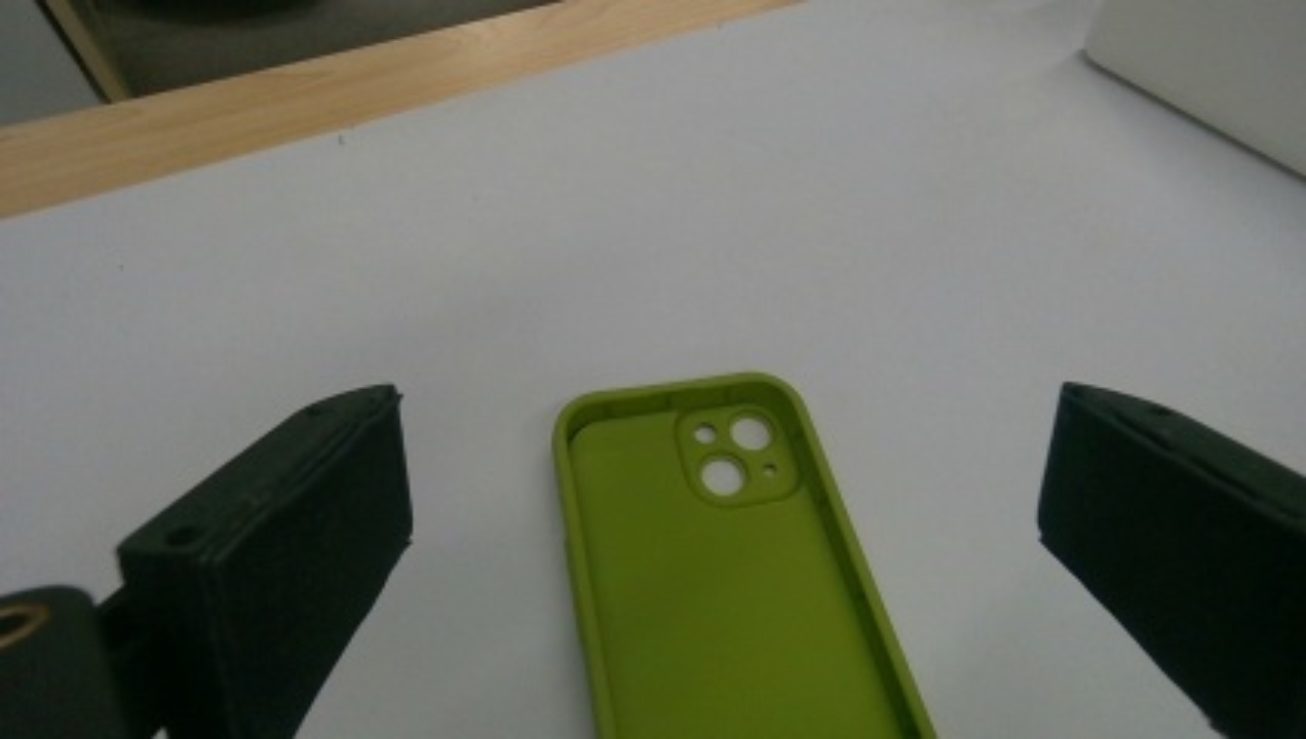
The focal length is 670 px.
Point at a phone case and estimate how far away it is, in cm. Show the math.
Location: (740, 645)
Edges: (572, 590), (856, 552)
Span in the image = √((856 - 572)² + (590 - 552)²) = 287 px
True span ≈ 7.6 cm
Depth = focal length · true span / span in the image = 670 · 7.6 / 287 = 17.7 cm
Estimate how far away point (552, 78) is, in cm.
32.0
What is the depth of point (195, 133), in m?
0.299
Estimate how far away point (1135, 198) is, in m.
0.303
